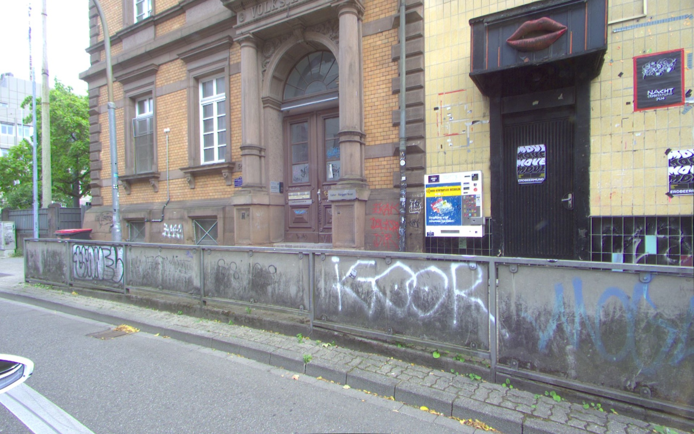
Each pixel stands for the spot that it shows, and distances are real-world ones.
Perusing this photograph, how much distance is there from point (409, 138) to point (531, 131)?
80.2 inches

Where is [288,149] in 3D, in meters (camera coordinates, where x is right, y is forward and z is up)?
(-1.46, 8.74, 1.75)

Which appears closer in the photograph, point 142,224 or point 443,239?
point 443,239

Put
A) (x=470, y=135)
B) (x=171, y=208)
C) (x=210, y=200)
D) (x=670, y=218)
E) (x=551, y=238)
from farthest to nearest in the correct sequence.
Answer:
1. (x=171, y=208)
2. (x=210, y=200)
3. (x=470, y=135)
4. (x=551, y=238)
5. (x=670, y=218)

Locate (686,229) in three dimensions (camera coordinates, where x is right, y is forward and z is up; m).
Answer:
(4.52, 4.72, -0.07)

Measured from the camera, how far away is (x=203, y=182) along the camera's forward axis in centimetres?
948

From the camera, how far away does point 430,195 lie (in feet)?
19.7

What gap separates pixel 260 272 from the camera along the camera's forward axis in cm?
473

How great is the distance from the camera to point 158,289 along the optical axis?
20.4 feet

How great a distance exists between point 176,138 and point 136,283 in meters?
5.13

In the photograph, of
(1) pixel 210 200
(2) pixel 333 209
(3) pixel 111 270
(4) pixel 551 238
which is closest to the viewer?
(4) pixel 551 238

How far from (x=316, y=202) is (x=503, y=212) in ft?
13.5

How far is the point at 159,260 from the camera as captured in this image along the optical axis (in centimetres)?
584

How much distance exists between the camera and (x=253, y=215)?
7.96 metres

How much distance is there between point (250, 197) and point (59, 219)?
33.0 feet

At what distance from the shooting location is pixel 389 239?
6.65 meters

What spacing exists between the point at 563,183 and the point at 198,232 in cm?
842

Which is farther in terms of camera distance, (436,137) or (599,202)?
(436,137)

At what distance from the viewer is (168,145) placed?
10.1 meters

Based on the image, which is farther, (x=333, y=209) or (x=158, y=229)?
(x=158, y=229)

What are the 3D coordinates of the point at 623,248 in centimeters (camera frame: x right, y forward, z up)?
(392, 504, -34)

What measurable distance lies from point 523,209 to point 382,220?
7.93 feet

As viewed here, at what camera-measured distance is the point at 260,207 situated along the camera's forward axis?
8127 mm
